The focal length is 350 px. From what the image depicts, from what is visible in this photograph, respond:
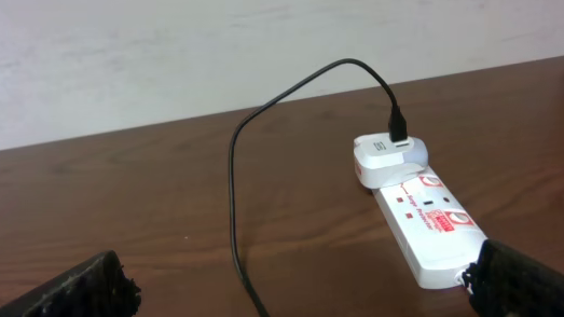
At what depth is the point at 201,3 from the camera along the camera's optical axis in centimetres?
52.6

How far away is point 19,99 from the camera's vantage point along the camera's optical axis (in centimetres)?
58.8

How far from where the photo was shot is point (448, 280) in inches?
10.14

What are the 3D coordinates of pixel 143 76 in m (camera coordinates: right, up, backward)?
(-0.227, 0.137, -0.580)

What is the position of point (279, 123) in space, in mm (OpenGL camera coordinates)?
(-3, 55, -545)

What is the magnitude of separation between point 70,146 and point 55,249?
0.940 feet

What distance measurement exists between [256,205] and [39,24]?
0.45m

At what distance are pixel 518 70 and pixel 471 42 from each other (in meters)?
0.09

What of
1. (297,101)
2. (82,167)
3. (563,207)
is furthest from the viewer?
(297,101)

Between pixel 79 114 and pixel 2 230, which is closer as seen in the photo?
pixel 2 230

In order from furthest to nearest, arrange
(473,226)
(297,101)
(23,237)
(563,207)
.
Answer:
(297,101), (23,237), (563,207), (473,226)

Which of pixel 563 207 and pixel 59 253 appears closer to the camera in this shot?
pixel 563 207

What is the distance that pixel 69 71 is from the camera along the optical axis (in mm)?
568

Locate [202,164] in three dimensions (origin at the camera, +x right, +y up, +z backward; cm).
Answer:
(-10.8, -0.8, -47.8)

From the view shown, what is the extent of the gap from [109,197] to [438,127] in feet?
1.43

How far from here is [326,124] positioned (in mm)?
516

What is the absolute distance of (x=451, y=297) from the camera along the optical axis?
0.26 meters

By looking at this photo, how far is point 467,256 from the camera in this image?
0.26m

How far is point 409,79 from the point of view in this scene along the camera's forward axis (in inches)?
24.17

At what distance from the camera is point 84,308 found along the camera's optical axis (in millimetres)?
81

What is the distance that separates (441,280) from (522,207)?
0.422ft

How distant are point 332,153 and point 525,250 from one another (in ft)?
0.75

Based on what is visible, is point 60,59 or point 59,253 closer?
point 59,253
